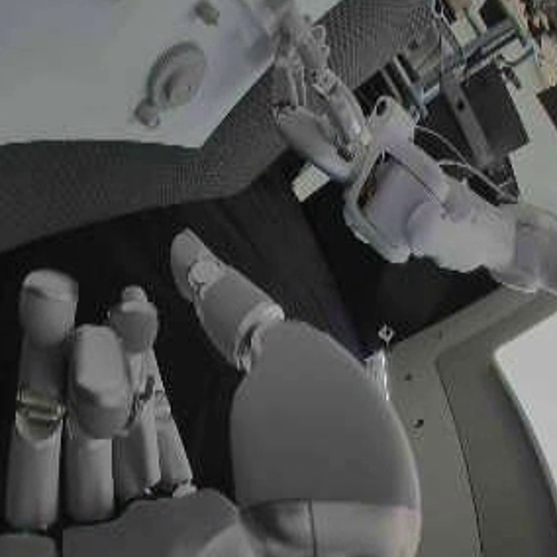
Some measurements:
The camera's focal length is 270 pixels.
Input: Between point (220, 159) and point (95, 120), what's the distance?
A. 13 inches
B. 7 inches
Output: A. 13 inches
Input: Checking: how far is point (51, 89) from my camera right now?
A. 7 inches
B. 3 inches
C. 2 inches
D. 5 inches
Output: D. 5 inches
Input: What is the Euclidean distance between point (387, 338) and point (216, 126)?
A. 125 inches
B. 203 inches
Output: A. 125 inches
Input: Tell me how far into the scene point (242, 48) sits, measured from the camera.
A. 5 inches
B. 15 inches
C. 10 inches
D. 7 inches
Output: C. 10 inches
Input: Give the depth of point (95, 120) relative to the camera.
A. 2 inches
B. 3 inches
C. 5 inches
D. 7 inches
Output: D. 7 inches
